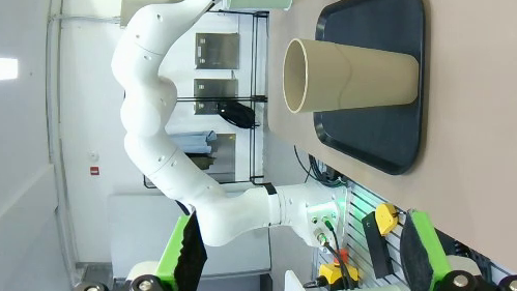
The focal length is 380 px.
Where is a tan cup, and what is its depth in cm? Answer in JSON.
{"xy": [328, 76], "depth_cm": 39.8}
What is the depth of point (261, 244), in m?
4.46
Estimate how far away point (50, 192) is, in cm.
334.6
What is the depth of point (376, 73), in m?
0.43
